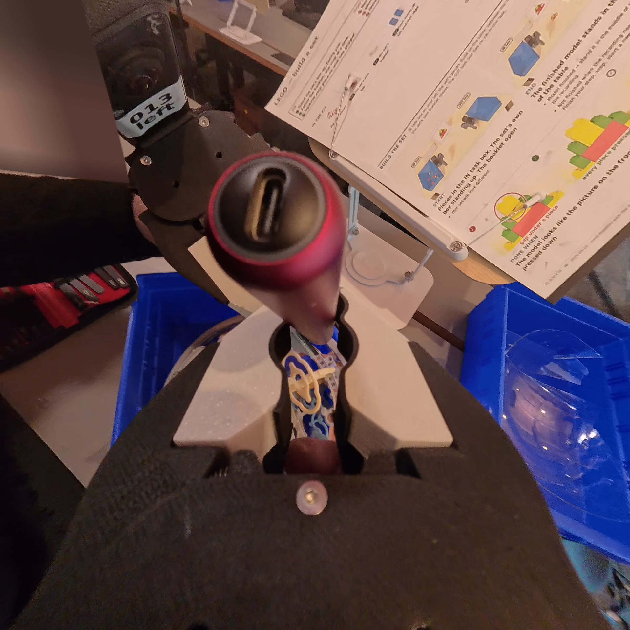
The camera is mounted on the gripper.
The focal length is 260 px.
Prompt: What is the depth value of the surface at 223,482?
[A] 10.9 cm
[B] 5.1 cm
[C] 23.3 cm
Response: [B] 5.1 cm

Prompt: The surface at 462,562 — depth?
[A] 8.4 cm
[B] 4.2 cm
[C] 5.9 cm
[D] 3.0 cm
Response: [B] 4.2 cm

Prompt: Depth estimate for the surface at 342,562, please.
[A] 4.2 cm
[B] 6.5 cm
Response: [A] 4.2 cm

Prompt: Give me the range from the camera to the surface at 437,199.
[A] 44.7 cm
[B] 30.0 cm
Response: [B] 30.0 cm

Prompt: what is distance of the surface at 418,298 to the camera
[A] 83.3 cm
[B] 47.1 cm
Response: [B] 47.1 cm

